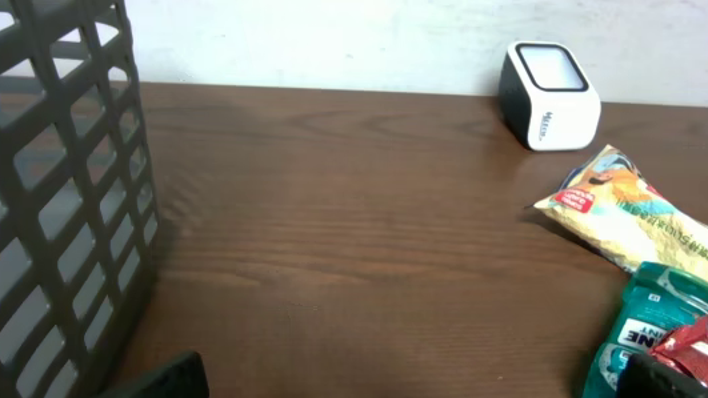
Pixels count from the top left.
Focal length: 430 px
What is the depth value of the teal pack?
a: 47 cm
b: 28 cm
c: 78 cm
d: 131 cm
b: 28 cm
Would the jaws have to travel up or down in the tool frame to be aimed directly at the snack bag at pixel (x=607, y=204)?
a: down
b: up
a: down
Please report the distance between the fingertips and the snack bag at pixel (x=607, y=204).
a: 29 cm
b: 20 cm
a: 29 cm
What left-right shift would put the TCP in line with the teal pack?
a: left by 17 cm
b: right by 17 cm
b: right by 17 cm
